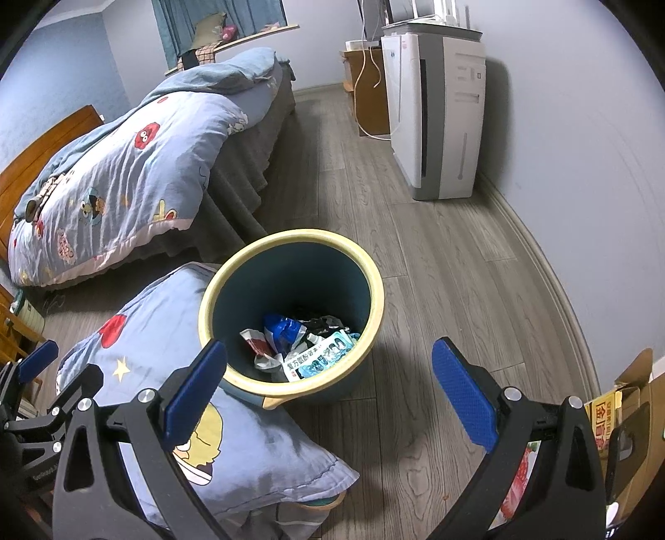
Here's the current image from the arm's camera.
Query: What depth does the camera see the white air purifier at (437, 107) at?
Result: It's roughly 56.6 cm from the lens.
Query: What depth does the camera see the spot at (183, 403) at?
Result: It's roughly 6.7 cm from the lens.
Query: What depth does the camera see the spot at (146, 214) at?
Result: It's roughly 41.0 cm from the lens.
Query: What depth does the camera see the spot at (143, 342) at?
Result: It's roughly 35.6 cm from the lens.
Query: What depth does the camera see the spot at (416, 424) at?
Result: It's roughly 41.8 cm from the lens.
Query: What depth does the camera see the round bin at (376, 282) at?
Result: It's roughly 32.1 cm from the lens.
